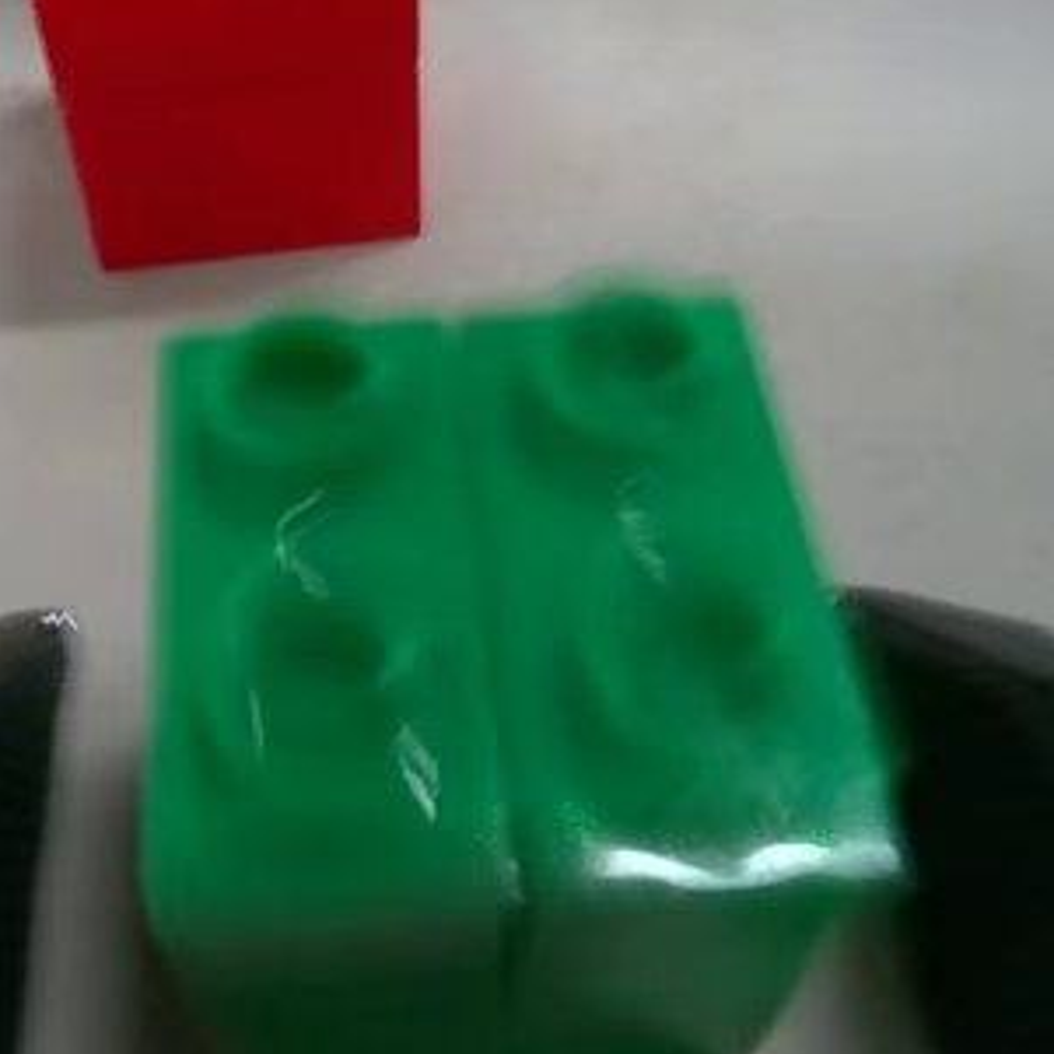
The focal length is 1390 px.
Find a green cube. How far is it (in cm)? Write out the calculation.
Position in the image: (488, 723)
Edges: (151, 708), (864, 673)
Apparent size = sqrt((864 - 151)^2 + (708 - 673)^2) = 714 px
Real size ≈ 3.7 cm
Distance = focal length * real size / apparent size = 1390 * 3.7 / 714 = 7.2 cm
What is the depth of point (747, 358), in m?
0.08
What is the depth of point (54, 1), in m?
0.11
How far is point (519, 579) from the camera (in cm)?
7.4
